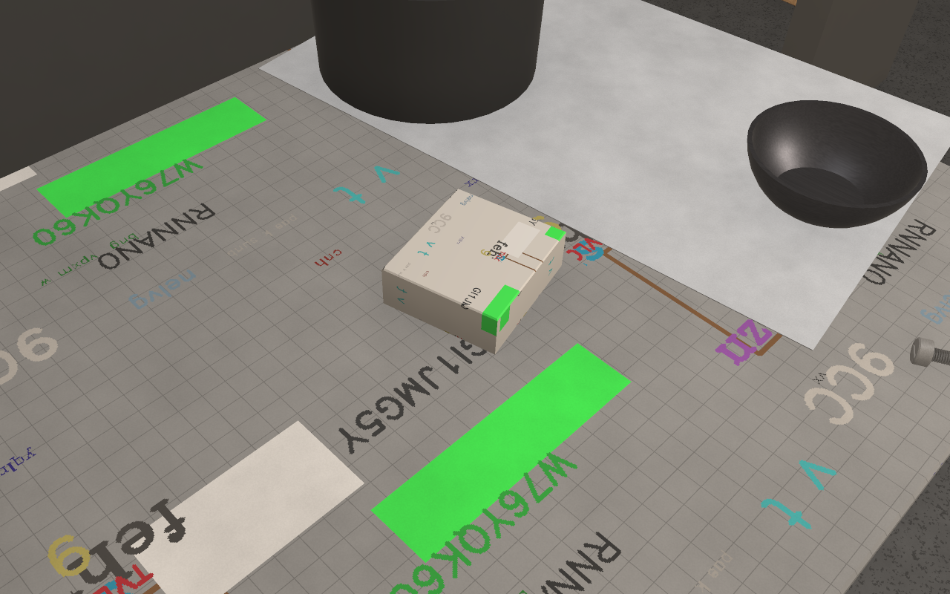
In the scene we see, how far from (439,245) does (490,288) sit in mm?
44

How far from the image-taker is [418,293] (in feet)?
1.669

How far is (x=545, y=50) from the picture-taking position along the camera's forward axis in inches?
28.57

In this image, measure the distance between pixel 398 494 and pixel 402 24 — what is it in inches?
12.14

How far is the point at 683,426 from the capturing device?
48.0cm

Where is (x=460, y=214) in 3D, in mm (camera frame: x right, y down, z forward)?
(-8, -48, 545)

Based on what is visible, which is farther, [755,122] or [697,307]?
[755,122]

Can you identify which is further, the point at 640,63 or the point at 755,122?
the point at 640,63

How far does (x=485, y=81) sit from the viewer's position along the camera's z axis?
641 mm

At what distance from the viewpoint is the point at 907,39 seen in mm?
2406

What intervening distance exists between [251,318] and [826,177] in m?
0.384

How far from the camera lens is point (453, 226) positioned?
53.8 cm

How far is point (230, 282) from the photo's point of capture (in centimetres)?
54.0

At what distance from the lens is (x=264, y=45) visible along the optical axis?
1.044m

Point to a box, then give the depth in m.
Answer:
(473, 269), 0.514 m

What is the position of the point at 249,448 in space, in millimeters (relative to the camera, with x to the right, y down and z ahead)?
(-112, 75, 462)

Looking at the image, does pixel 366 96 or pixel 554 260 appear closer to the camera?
pixel 554 260

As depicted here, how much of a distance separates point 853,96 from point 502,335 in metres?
0.370
